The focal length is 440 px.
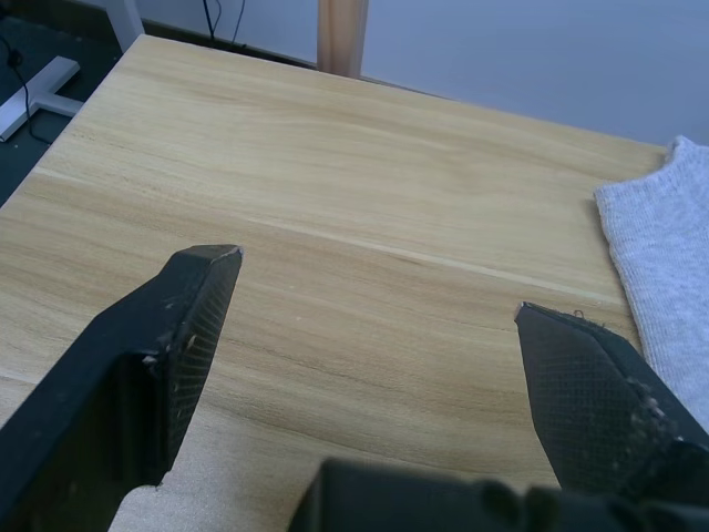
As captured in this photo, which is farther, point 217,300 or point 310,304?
point 310,304

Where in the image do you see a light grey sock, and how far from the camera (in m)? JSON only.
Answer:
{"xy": [665, 267], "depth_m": 0.173}

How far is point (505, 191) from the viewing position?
7.99 inches

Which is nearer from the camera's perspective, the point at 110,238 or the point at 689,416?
the point at 689,416

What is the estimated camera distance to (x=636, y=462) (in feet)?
0.207

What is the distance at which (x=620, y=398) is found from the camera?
66mm

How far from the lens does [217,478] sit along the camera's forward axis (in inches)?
5.13

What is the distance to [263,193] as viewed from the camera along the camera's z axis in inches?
7.55

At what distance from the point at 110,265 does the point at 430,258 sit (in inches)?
4.90

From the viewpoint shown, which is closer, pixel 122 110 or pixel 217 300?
pixel 217 300

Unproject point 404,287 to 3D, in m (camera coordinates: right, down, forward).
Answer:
(0.020, 0.008, 0.170)

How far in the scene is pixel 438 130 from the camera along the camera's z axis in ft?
0.734

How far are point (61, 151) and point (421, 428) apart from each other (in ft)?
0.638

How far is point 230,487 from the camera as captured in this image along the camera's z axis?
0.424 ft

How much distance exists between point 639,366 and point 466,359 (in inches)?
3.41

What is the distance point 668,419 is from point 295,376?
110mm

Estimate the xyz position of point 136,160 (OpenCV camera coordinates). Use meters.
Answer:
(-0.098, -0.049, 0.196)

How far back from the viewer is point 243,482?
13.0 cm
